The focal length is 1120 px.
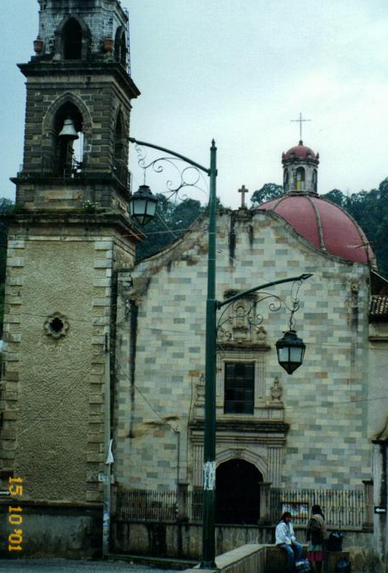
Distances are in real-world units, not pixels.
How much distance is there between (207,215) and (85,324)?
512cm

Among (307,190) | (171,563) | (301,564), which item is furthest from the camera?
(307,190)

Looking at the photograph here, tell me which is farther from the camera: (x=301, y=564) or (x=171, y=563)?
(x=171, y=563)

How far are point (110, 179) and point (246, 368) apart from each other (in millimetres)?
7001

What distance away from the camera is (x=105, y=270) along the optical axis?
33.7 m

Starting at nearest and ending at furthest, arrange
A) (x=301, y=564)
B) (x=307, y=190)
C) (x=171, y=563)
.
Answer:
(x=301, y=564) < (x=171, y=563) < (x=307, y=190)

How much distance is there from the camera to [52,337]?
33.6 m

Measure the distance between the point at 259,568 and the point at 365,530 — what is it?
404 inches

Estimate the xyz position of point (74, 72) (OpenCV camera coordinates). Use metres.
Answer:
(-3.69, -6.58, 34.56)

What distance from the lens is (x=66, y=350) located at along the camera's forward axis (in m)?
33.5

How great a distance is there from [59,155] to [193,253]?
529 centimetres

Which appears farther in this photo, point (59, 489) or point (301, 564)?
point (59, 489)

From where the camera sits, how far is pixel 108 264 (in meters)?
33.7

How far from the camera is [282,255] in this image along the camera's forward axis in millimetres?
33968

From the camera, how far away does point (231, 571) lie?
18.0 m

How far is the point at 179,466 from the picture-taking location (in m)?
33.2

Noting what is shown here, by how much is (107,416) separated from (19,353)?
11.1 ft

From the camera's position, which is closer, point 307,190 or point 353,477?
point 353,477

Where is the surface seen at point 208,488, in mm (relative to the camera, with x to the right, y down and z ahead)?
(223, 3141, 17550)

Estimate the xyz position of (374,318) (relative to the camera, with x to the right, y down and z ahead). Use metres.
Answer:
(5.28, 0.95, 32.88)

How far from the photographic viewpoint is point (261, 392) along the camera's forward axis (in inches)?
1311

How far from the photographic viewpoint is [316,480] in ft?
107

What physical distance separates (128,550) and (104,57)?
14.8 meters
